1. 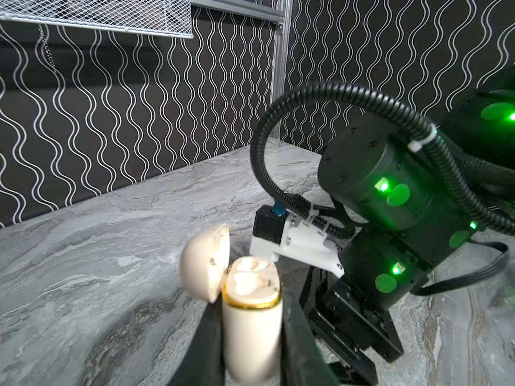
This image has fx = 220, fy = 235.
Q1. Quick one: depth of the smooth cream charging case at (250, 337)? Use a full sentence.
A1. In this image, the depth of the smooth cream charging case at (250, 337) is roughly 0.071 meters.

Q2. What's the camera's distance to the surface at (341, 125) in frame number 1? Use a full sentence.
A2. The picture puts the surface at (341, 125) in frame number 1 at a depth of 0.734 meters.

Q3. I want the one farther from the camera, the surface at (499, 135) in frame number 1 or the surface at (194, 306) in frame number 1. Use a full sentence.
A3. Measured from the camera, the farther of the surface at (499, 135) in frame number 1 and the surface at (194, 306) in frame number 1 is the surface at (194, 306) in frame number 1.

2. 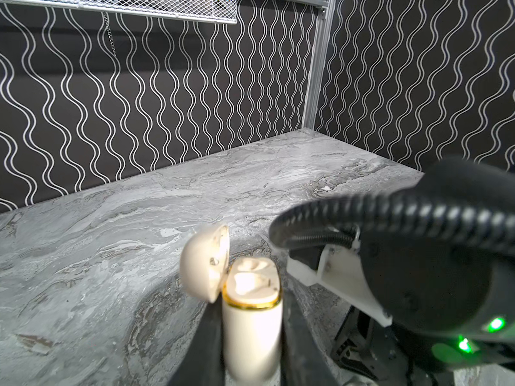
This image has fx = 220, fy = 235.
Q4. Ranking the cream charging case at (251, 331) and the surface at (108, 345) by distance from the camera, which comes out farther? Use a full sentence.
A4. For the cream charging case at (251, 331) versus the surface at (108, 345), the deeper object is the surface at (108, 345).

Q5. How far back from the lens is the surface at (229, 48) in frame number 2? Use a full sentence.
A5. The depth of the surface at (229, 48) in frame number 2 is 0.580 meters.

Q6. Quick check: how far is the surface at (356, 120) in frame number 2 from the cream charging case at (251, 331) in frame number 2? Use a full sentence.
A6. The vector from the surface at (356, 120) in frame number 2 to the cream charging case at (251, 331) in frame number 2 has a length of 0.830 meters.

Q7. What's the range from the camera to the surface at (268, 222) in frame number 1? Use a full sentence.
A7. The camera is separated from the surface at (268, 222) in frame number 1 by 0.212 meters.

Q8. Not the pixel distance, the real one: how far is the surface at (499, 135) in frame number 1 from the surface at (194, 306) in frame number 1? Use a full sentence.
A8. The distance from the surface at (499, 135) in frame number 1 to the surface at (194, 306) in frame number 1 is 0.340 meters.

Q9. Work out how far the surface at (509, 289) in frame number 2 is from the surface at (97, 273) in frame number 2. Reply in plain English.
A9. Straight-line distance, the surface at (509, 289) in frame number 2 to the surface at (97, 273) in frame number 2: 0.402 meters.

